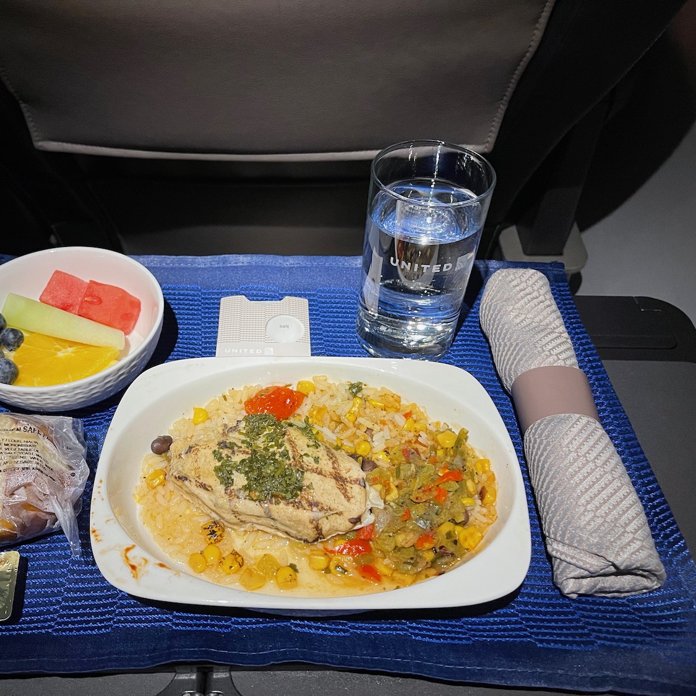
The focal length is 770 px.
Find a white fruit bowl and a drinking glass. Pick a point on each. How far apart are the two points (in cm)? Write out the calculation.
White fruit bowl: pixel (33, 286), depth ≈ 47.9 cm
Drinking glass: pixel (420, 246), depth ≈ 41.5 cm
Offset across the image ≈ 22.8 cm
Depth offset = 47.9 - 41.5 = 6.4 cm
Distance = √(offset across the image² + depth offset²) = √(22.8² + 6.4²) = 23.7 cm
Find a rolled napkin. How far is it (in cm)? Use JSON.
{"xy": [565, 446], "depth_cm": 38.5}
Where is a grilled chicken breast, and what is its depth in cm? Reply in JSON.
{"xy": [274, 512], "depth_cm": 36.8}
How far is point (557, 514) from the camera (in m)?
0.372
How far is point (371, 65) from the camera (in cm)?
44.6
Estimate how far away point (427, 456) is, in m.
0.402
